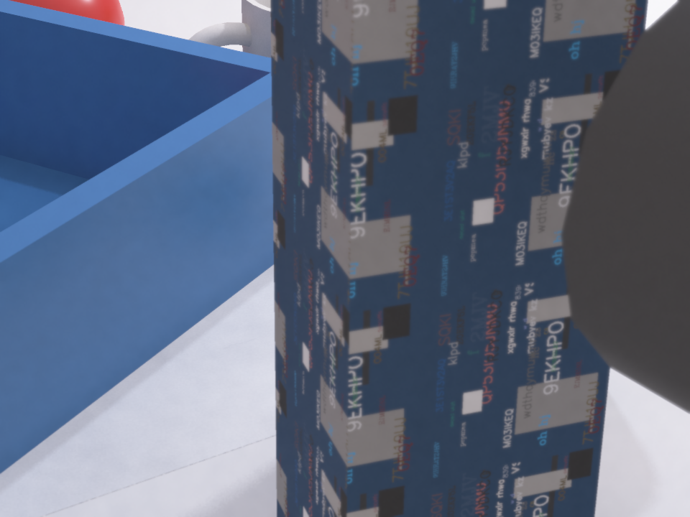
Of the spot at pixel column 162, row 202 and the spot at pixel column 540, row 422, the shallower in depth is the spot at pixel column 540, row 422.
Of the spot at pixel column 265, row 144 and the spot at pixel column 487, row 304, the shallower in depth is the spot at pixel column 487, row 304.
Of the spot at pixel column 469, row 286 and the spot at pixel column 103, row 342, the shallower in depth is the spot at pixel column 469, row 286.
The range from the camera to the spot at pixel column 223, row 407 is 567 millimeters.
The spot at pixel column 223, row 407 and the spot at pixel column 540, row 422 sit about 161 millimeters from each other.
